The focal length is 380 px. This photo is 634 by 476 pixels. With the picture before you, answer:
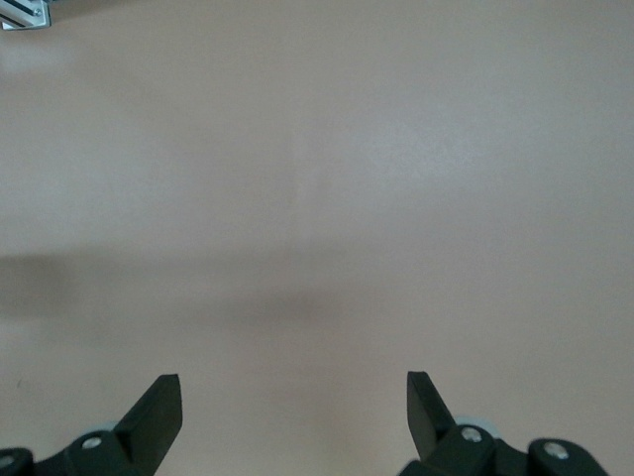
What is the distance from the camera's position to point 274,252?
66.3cm

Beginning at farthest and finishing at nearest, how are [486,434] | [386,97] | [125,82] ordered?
[125,82] → [386,97] → [486,434]

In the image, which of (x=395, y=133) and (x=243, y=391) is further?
(x=243, y=391)

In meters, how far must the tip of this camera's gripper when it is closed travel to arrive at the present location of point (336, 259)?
0.49

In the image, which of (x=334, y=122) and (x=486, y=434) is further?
(x=334, y=122)

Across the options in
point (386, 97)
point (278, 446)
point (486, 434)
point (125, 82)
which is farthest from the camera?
point (278, 446)

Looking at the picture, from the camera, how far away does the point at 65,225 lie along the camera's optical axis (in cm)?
70.5

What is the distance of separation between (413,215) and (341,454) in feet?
1.48

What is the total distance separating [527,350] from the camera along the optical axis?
63.1 centimetres

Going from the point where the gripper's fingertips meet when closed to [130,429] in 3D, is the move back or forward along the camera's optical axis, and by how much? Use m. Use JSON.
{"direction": "back", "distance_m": 0.049}

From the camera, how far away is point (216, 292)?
685 millimetres

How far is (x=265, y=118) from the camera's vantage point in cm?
63.5

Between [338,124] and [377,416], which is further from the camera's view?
[377,416]

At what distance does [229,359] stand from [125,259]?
26.4cm

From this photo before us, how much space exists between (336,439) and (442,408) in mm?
653

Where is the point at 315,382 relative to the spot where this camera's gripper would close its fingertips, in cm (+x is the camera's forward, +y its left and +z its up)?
(52.1, -0.4, -19.5)

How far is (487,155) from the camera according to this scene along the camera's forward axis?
600mm

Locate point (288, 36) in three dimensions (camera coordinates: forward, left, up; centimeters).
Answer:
(61.3, 4.9, 32.7)

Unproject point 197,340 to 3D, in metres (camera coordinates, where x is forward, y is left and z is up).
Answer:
(0.702, 0.224, -0.185)

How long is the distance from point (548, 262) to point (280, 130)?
1.583ft

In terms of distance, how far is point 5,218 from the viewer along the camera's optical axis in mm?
719

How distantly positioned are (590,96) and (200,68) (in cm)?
61.4

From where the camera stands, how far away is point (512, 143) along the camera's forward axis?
0.59 meters

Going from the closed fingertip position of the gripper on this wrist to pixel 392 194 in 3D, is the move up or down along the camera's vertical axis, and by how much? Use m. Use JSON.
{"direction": "up", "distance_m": 0.133}

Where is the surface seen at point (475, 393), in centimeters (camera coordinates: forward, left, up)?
(65.1, -26.7, -26.3)

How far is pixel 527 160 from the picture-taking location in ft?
1.95

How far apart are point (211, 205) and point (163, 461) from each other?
515 millimetres
